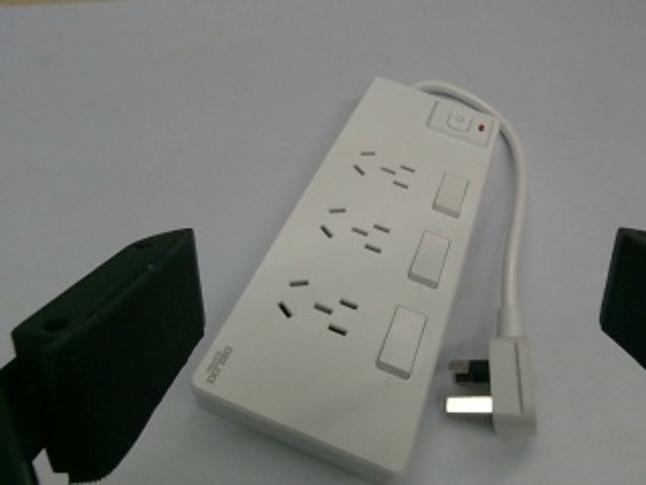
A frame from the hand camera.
In which direction, rightward or leftward from the camera, would a sideways sweep of the plug bring it into contact with the power strip?
Answer:
leftward
Were this image turned on its side counterclockwise, would the plug be shown below or above the power strip?
Answer:
above
